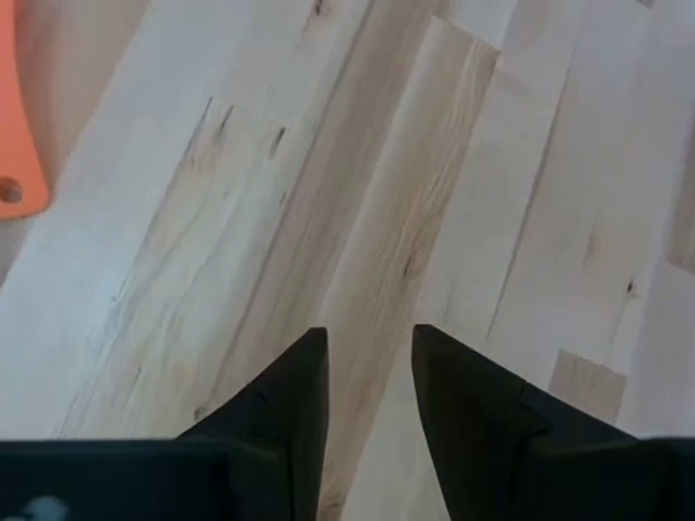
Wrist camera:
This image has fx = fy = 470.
Q1. I'm trying to figure out how much farther back pixel x=513, y=235 is than pixel x=116, y=222. Any idea, in mm? Reply in plain English.
A1. Taking pixel x=116, y=222 as the reference, pixel x=513, y=235 is farther away by 53 millimeters.

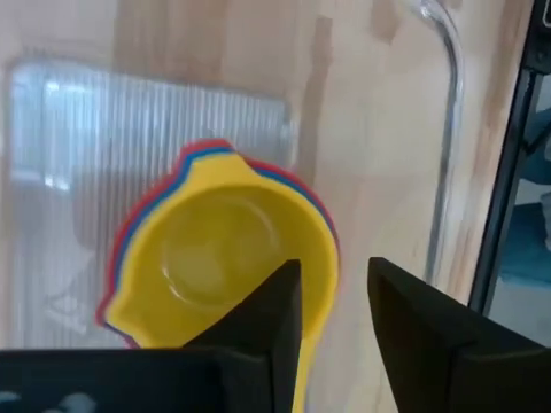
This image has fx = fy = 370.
Q2. I'm trying to figure out how much farther back pixel x=390, y=54 is than pixel x=284, y=266. Any idea, in mm? Reply in plain English.
A2. Taking pixel x=284, y=266 as the reference, pixel x=390, y=54 is farther away by 106 millimeters.

